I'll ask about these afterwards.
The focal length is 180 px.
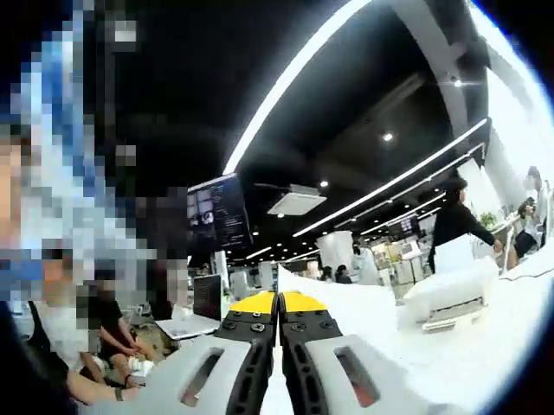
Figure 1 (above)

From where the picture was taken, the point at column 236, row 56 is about 4.3ft away.
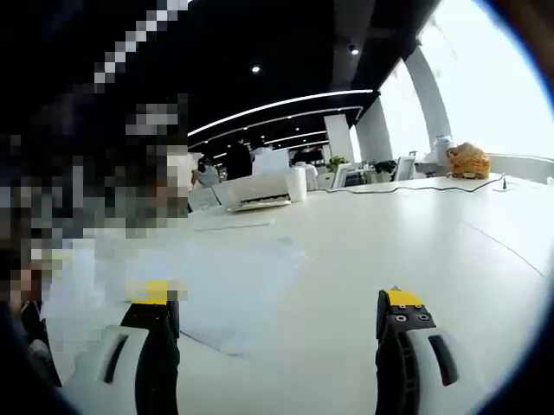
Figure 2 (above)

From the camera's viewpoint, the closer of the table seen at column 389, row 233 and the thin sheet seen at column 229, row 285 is the thin sheet.
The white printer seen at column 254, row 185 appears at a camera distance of 2.6ft.
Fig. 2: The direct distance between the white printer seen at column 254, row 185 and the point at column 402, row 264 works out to 2.3ft.
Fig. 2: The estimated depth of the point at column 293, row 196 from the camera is 2.6ft.
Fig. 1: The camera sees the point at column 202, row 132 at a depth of 6.9ft.
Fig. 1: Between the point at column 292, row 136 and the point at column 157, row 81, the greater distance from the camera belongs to the point at column 292, row 136.
